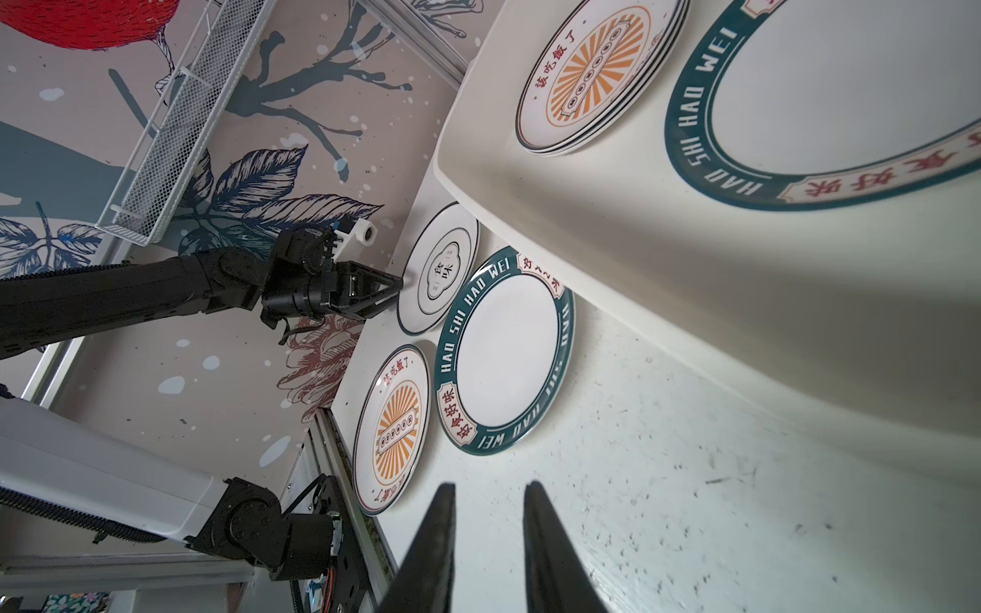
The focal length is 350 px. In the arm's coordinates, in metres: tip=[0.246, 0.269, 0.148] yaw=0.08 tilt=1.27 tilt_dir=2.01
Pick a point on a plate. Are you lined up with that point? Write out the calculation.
Plate: pixel (390, 437)
Where the gripper would land, going straight down: (695, 529)
Error right in the image ≈ -0.321 m
Error up in the image ≈ 0.111 m
Image right, in the arm's axes = (cos(yaw), sin(yaw)) = (cos(0.08), sin(0.08)) = (0.997, 0.080)
Image up, in the arm's axes = (-sin(yaw), cos(yaw)) = (-0.080, 0.997)
Move = error right × image right + error up × image up = -0.321 × (0.997, 0.080) + 0.111 × (-0.080, 0.997) = (-0.329, 0.085) m
Target = tip + move = (0.246, 0.269) + (-0.329, 0.085) = (-0.083, 0.354) m
Distance to move = √((-0.329)² + 0.085²) = 0.340 m
Lined up (within 0.02 m)? 0.340 ≥ 0.02, so no
